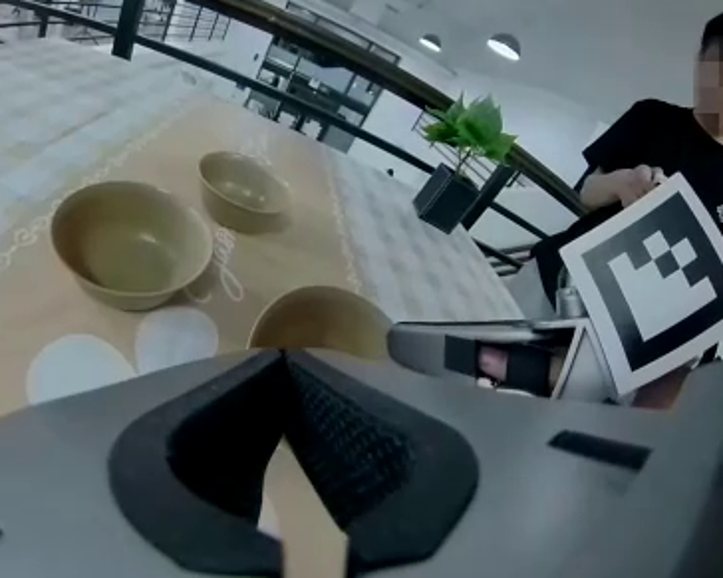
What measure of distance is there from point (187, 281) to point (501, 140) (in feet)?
1.843

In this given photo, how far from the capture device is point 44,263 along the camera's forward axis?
0.146m

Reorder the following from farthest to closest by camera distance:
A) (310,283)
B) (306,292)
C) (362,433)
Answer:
(310,283), (306,292), (362,433)

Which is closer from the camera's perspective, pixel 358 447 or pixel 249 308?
pixel 358 447

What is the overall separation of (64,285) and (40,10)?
3.856 ft

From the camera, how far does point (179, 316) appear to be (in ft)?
0.670

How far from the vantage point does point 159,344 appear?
0.183 m

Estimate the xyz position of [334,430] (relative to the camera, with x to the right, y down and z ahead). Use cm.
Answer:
(-0.6, 4.2, 9.0)

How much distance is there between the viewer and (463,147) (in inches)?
20.49

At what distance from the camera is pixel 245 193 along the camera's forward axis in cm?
33.2

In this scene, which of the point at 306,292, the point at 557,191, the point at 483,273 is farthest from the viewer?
the point at 557,191

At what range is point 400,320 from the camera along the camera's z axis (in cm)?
37.1

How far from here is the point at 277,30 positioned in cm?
59.2

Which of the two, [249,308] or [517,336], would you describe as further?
[249,308]

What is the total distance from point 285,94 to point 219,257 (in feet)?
2.440

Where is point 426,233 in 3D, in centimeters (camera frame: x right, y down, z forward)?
(13.5, -11.0, 62.6)

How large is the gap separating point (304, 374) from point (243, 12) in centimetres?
90.2

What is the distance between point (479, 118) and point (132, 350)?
603 millimetres

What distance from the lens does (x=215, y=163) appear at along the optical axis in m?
0.290

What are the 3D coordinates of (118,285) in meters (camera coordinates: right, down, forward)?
(-0.176, 0.007, 0.178)

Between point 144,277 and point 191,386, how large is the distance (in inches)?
6.75

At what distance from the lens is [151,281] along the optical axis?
19.9 cm

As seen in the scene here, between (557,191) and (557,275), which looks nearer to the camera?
(557,275)
